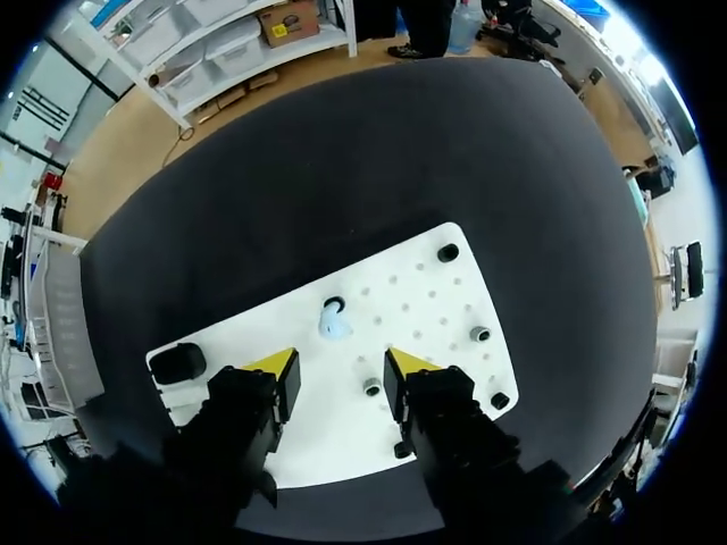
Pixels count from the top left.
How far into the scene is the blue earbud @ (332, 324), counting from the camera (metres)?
0.120 metres.
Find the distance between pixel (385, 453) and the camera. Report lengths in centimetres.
13.6 centimetres.
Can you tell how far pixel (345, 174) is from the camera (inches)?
6.6 inches.
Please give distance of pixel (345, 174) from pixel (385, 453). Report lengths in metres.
0.212 metres.
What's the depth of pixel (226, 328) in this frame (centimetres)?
15.5 centimetres.
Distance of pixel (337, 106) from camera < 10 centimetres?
No.
